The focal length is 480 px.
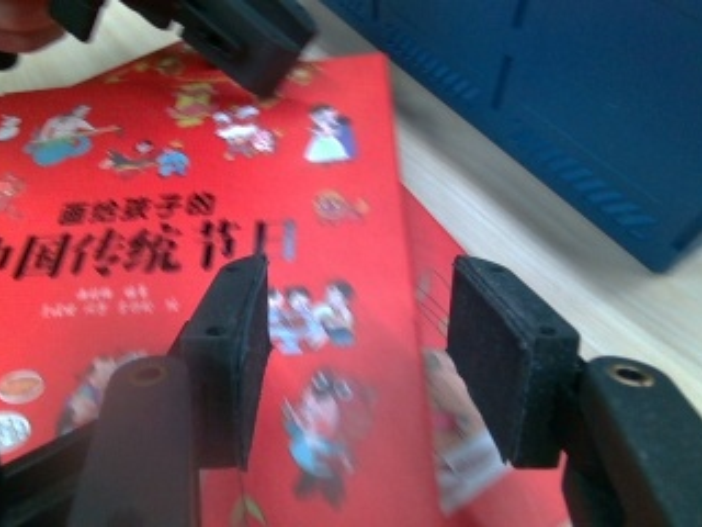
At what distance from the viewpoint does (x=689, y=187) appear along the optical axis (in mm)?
145

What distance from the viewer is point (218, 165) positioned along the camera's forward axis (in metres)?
0.163

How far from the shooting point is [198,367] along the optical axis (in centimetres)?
6.9

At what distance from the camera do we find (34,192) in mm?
161

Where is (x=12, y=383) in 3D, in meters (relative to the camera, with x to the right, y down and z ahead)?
(-0.079, 0.028, 0.106)

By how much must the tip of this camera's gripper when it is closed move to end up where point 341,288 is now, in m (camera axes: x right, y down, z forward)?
(-0.004, 0.000, 0.009)

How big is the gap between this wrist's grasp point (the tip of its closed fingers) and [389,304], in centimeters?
1.0

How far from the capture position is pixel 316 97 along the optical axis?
18.1cm

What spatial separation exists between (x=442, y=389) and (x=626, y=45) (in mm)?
110

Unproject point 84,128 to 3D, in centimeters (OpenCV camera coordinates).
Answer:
(-10.4, -5.3, 17.9)

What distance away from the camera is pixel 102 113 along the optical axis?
183 mm

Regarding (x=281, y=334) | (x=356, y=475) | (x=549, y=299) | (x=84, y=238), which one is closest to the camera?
(x=356, y=475)

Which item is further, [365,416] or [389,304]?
[389,304]

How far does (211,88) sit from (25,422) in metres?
0.139

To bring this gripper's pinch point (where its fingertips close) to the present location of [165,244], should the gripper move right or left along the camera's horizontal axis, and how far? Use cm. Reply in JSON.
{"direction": "left", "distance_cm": 5.7}

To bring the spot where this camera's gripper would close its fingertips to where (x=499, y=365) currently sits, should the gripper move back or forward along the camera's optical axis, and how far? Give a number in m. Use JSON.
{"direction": "back", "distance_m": 0.032}

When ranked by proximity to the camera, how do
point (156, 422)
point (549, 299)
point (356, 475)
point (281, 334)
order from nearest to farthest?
point (156, 422), point (356, 475), point (281, 334), point (549, 299)

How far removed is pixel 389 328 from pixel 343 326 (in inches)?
0.42

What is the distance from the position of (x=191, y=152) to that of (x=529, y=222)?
0.421 feet

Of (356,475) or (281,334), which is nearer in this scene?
(356,475)

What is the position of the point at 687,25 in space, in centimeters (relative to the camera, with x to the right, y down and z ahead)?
(8.5, -6.0, 12.5)

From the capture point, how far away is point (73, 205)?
0.157 meters

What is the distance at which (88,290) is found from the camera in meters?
0.127

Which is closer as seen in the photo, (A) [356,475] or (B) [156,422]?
(B) [156,422]

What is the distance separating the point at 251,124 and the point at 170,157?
32 millimetres

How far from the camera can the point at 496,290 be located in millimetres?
85
